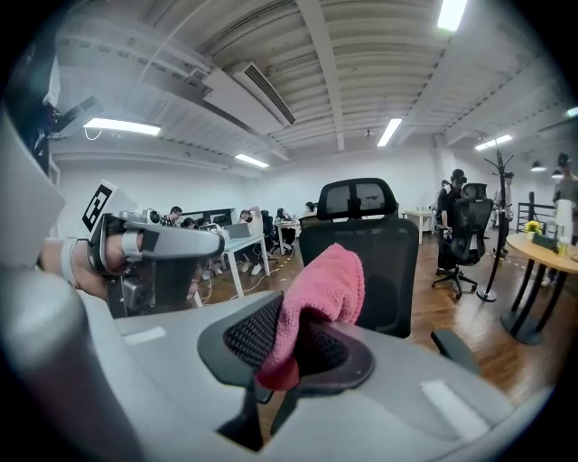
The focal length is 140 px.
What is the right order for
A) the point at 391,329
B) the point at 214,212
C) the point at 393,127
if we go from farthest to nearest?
the point at 214,212
the point at 393,127
the point at 391,329

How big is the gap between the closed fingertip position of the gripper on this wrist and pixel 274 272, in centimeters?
240.9

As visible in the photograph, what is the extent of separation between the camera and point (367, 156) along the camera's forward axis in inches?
130.26

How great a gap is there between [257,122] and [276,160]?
236.8 centimetres

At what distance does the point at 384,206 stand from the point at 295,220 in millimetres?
2828

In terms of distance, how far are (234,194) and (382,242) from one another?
4629mm

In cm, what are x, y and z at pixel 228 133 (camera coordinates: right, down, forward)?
(-136.4, -209.8, 252.3)

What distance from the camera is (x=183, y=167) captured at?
9.089 ft

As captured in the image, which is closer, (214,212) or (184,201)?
(184,201)

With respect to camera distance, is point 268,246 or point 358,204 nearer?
point 358,204

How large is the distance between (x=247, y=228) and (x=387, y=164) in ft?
13.030

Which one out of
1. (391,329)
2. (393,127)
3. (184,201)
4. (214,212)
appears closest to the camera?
(391,329)

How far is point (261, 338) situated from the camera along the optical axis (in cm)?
6.8

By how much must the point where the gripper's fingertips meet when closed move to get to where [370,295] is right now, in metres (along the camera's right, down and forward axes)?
(0.334, 0.222, 0.362)

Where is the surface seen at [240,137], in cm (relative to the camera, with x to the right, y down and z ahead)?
(-117.2, -216.0, 282.6)

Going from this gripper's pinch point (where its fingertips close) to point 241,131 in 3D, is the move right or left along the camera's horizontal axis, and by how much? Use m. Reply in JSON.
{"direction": "left", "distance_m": 0.900}

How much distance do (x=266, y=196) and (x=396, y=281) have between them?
460.1 cm

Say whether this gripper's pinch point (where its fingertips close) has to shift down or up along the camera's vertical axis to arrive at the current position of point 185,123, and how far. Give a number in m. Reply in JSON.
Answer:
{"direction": "up", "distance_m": 1.983}

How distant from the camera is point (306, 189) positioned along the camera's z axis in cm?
412.9

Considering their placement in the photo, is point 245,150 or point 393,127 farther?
point 245,150

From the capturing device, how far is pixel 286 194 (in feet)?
14.436

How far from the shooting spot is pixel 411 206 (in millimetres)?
3039

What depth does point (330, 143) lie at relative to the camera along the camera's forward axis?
11.808 ft

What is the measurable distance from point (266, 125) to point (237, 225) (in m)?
1.845

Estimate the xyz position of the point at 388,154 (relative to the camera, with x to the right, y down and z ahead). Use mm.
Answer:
(2786, -2045, 3064)

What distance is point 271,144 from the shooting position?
3094 millimetres

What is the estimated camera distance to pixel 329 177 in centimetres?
382.1
